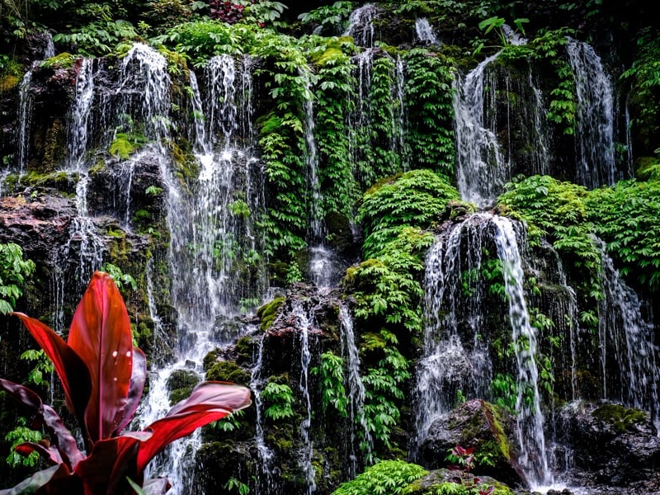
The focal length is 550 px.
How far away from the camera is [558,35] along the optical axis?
13177 mm

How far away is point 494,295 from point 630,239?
98.7 inches

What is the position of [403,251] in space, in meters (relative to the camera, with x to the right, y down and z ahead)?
(1.20, 0.06, 9.08)

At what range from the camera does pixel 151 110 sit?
9895 mm

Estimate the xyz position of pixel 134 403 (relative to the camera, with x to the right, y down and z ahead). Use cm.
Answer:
(-90, 72, 250)

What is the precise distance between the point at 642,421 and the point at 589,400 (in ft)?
3.56

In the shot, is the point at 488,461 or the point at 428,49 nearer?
the point at 488,461

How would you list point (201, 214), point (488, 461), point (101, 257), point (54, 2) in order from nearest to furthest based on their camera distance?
point (488, 461), point (101, 257), point (201, 214), point (54, 2)

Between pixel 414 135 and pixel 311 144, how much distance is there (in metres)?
2.55

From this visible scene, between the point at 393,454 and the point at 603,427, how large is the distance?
277cm

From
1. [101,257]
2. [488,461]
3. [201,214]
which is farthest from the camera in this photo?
[201,214]

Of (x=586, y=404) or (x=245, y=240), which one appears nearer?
(x=586, y=404)

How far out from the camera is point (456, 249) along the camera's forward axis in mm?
8961

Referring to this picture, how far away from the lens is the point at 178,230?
30.2 ft

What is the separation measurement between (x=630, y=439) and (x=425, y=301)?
127 inches

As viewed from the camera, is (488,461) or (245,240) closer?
(488,461)

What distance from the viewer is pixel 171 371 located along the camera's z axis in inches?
291

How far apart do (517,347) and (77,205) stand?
6.98 metres

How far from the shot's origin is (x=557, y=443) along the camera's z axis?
773 centimetres

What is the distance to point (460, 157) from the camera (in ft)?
40.8

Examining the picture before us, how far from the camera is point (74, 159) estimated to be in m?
9.64

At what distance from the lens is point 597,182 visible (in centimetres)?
1252

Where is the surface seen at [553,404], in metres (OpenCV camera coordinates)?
(3.26, 2.30, 8.12)
